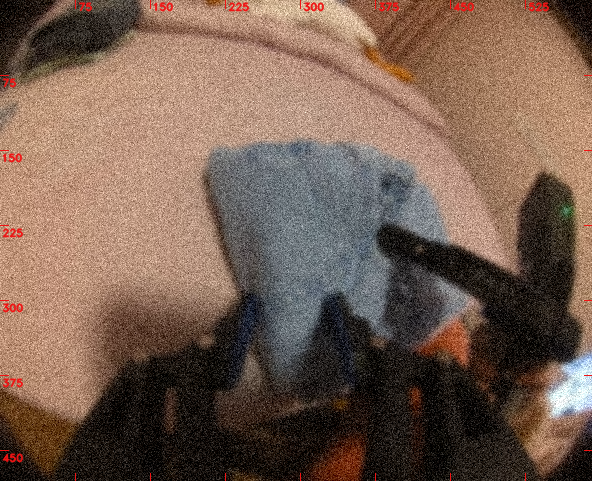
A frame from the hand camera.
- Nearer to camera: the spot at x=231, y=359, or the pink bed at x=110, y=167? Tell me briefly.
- Closer: the spot at x=231, y=359
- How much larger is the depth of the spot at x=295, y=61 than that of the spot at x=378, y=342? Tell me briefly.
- by 34.7 cm
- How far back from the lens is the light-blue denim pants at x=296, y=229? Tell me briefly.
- Around 12.3 cm.
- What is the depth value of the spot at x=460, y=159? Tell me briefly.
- About 100.8 cm.
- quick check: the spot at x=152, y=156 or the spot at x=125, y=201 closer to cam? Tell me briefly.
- The spot at x=125, y=201 is nearer the lens.
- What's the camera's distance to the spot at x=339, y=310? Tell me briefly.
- It's 10.0 cm away.
